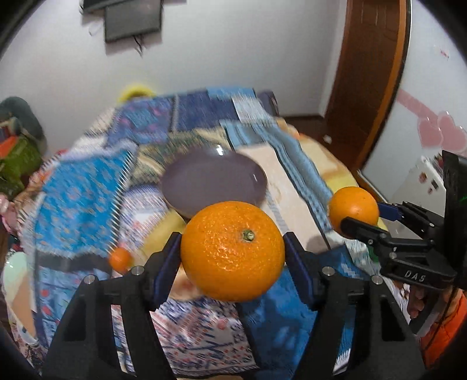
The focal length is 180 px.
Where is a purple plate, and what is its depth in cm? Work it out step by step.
Location: (210, 176)
Endpoints: (160, 189), (263, 171)
Size in the image = √((263 − 160)² + (189 − 171)²) = 105 px
Actual size ≈ 19.4 cm
Depth = focal length × actual size / size in the image = 180 × 19.4 / 105 = 33.3 cm
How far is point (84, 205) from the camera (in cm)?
24.5
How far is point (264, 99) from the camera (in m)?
1.381
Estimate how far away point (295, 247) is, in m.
0.092
